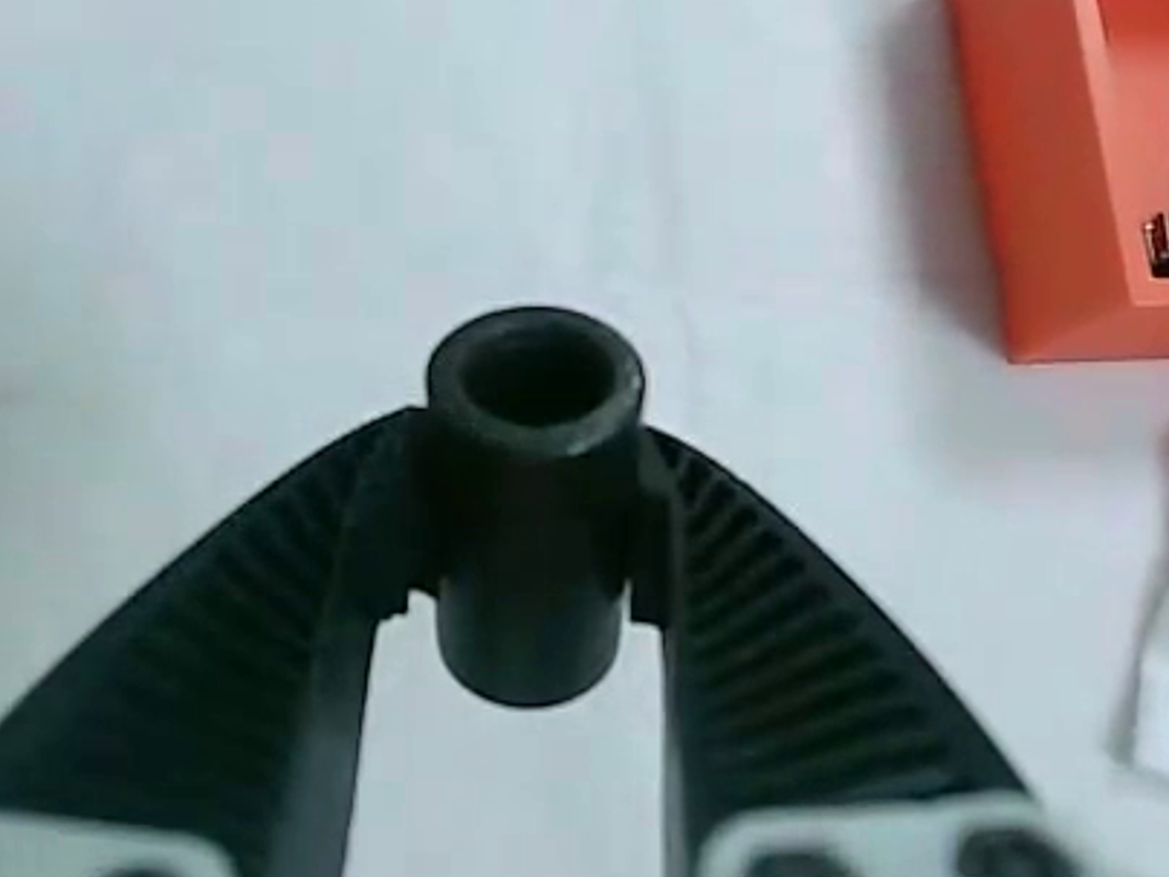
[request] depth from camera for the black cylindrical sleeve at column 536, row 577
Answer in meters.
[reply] It's about 0.127 m away.
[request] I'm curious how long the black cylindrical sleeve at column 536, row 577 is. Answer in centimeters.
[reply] Best guess, 4.3 cm.
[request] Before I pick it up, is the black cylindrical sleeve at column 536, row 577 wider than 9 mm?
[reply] Yes.
